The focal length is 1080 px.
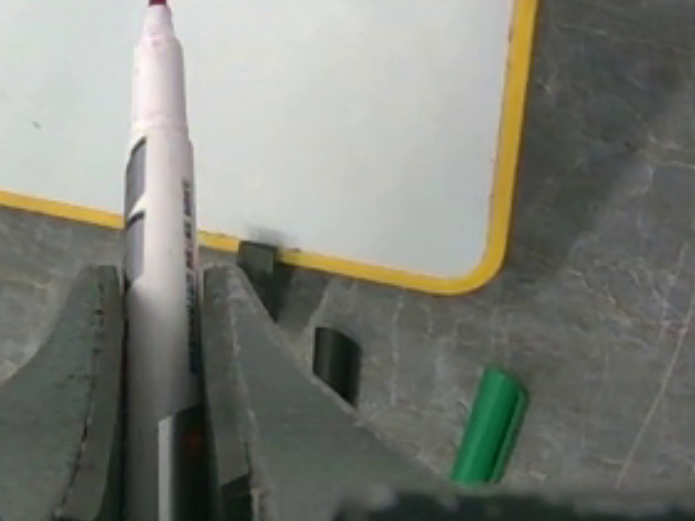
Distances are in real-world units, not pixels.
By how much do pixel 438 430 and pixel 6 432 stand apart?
0.296 meters

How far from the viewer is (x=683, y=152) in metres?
0.383

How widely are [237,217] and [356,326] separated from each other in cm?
5.8

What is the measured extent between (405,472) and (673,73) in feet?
1.093

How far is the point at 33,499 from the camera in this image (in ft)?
0.235

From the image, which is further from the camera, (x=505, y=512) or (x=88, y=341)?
(x=88, y=341)

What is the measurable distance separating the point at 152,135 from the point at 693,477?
0.853 ft

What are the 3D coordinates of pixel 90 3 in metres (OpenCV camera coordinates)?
(-0.083, -0.083, 0.334)

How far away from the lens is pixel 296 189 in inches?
14.02

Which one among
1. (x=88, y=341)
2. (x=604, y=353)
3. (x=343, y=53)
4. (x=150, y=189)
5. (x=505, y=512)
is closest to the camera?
(x=505, y=512)

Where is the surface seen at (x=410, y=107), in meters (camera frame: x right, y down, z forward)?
(0.018, -0.047, 0.328)

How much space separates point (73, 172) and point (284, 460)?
311 mm

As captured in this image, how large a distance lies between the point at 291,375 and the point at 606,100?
0.310 metres

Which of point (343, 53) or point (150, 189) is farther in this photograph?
point (343, 53)

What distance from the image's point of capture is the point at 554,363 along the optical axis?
373 mm

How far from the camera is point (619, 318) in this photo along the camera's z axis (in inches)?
14.71

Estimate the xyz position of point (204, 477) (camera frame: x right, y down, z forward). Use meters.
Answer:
(-0.014, 0.021, 0.105)

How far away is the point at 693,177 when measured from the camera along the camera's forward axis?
380 mm

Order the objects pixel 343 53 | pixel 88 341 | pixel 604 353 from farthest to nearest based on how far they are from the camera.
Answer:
pixel 604 353
pixel 343 53
pixel 88 341

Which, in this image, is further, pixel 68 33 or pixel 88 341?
pixel 68 33

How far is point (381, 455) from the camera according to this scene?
0.286 ft

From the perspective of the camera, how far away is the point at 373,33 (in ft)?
1.041

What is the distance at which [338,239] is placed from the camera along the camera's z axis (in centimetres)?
36.4
